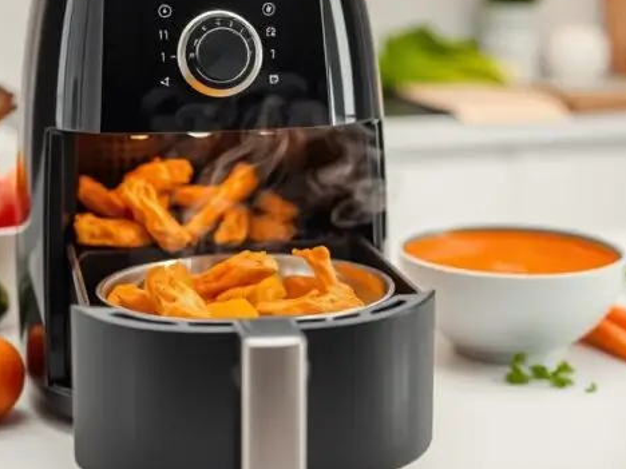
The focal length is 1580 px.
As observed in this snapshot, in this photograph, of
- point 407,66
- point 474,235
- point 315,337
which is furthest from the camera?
point 407,66

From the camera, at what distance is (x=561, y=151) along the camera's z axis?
2.98m

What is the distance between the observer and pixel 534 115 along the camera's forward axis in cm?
295

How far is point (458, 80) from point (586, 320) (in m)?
2.01

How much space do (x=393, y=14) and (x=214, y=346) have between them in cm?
261

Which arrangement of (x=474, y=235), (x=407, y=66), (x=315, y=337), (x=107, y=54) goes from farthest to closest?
(x=407, y=66), (x=474, y=235), (x=107, y=54), (x=315, y=337)

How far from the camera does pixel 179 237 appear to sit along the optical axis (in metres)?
1.17

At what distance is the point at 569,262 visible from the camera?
1.35m

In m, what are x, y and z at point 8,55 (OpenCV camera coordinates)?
(-0.62, -0.37, 3.20)

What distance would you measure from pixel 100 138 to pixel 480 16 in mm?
2390

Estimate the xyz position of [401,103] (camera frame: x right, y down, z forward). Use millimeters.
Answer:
(172, -254, 3067)

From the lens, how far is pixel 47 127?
1125 mm

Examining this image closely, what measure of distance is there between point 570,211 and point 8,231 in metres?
1.79

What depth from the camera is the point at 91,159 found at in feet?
3.91

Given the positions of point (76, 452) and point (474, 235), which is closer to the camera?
point (76, 452)

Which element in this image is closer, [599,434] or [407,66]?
[599,434]

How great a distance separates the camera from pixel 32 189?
1164 mm

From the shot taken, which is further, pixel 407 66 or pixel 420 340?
pixel 407 66

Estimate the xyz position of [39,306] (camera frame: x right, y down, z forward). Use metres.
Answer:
(-0.21, 0.05, 1.18)

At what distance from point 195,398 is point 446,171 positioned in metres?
2.02

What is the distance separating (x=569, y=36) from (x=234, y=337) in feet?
8.60

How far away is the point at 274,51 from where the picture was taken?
1099 mm

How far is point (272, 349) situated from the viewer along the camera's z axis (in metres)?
0.86
